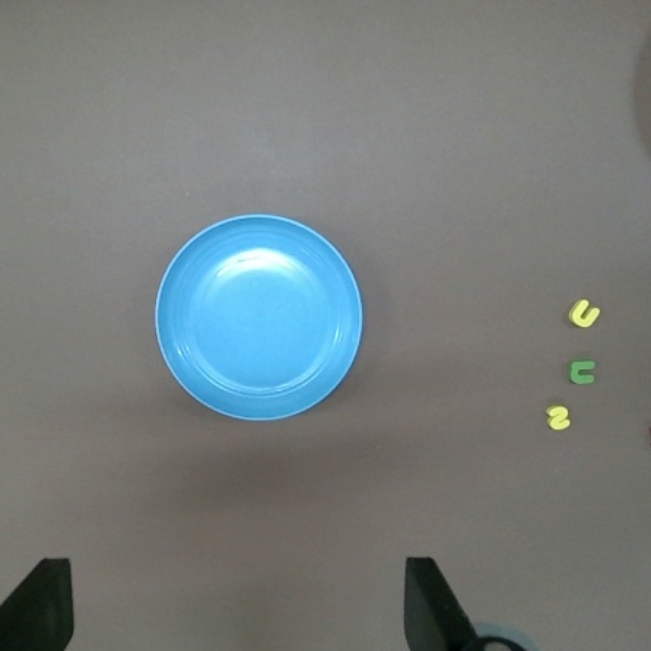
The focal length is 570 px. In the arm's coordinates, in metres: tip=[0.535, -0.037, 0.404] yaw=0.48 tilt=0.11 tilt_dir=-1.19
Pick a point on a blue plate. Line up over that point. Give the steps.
Blue plate: pixel (260, 305)
Going straight down, the gripper lands at: (269, 337)
Offset right in the picture ≈ -0.008 m
Offset up in the picture ≈ 0.031 m
Picture right, in the arm's axes = (cos(yaw), sin(yaw)) = (cos(0.48), sin(0.48)) = (0.887, 0.462)
Picture up, in the arm's axes = (-sin(yaw), cos(yaw)) = (-0.462, 0.887)
Move = offset right × picture right + offset up × picture up = -0.008 × (0.887, 0.462) + 0.031 × (-0.462, 0.887) = (-0.021, 0.024) m
New position = tip + move = (0.535, -0.037) + (-0.021, 0.024) = (0.514, -0.013) m
Distance to move = √((-0.021)² + 0.024²) = 0.032 m
Lined up to begin with (within 0.02 m)? 0.032 ≥ 0.02, so no
